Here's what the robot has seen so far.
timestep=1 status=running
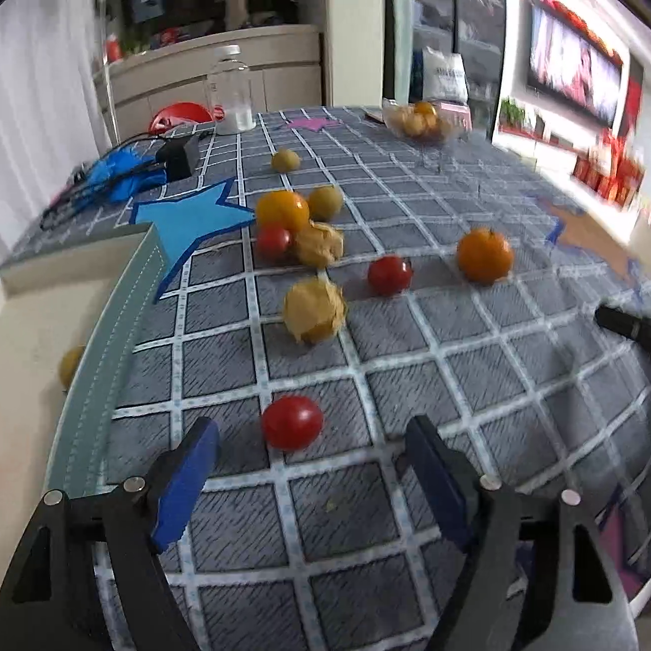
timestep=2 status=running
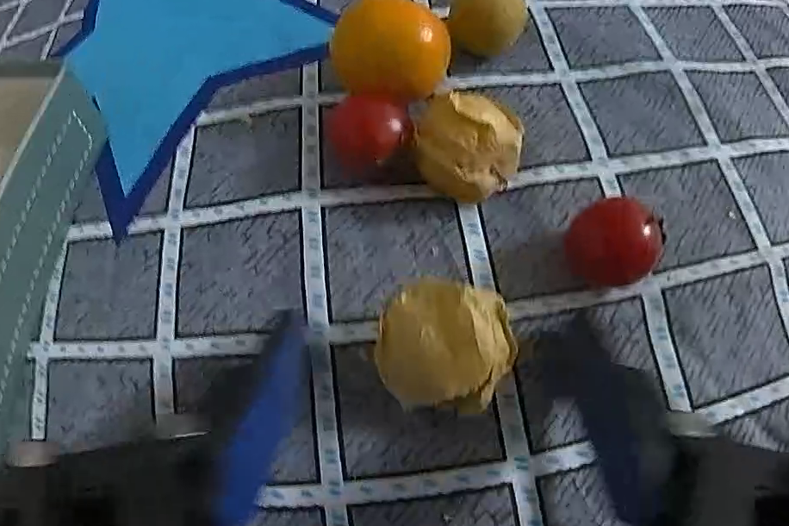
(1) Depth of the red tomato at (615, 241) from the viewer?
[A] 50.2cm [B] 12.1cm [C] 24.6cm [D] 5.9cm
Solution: B
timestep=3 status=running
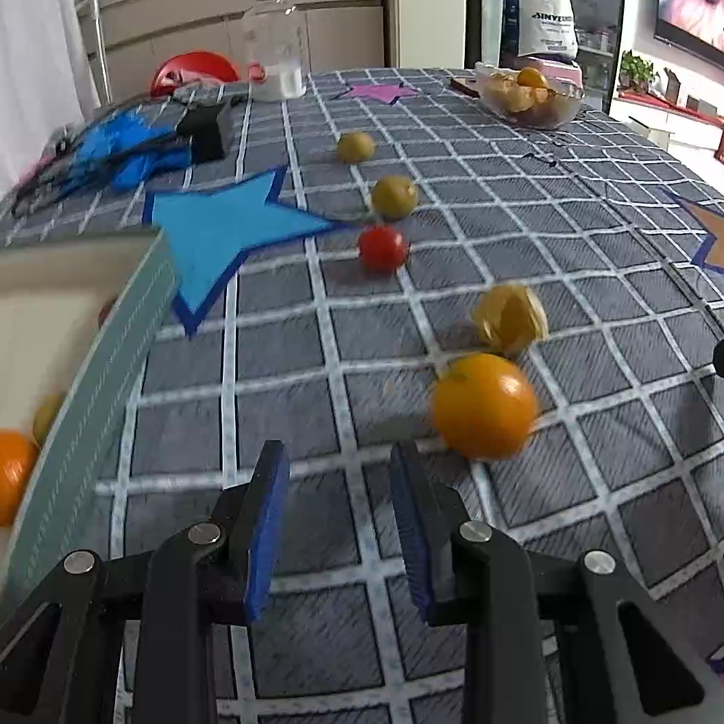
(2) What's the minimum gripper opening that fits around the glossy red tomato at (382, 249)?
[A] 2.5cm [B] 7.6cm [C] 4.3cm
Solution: A
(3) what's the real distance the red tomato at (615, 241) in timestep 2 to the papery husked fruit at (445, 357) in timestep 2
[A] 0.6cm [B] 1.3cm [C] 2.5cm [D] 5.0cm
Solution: D
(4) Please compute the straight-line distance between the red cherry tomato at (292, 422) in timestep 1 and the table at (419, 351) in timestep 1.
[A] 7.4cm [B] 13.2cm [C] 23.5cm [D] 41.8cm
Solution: A
